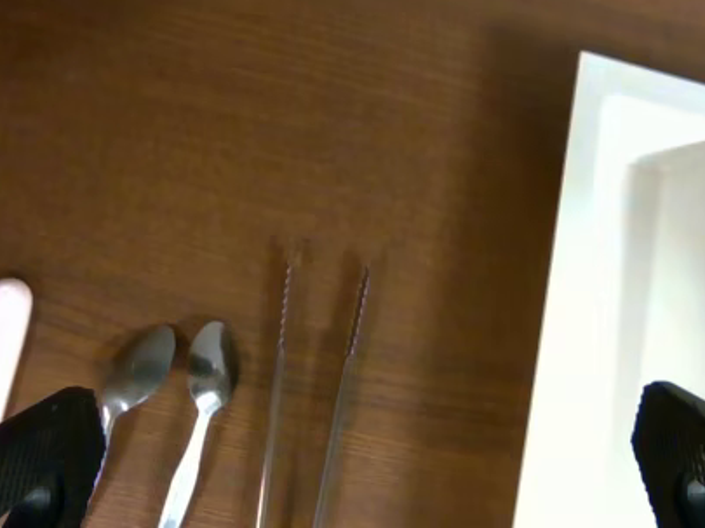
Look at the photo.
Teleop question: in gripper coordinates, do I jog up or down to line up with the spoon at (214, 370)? down
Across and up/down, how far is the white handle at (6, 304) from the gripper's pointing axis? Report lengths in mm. left 179 mm / down 87 mm
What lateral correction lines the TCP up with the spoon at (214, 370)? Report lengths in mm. left 77 mm
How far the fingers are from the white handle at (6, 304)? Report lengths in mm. around 253 mm
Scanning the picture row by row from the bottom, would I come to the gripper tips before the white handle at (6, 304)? yes
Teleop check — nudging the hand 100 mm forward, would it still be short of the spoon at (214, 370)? yes
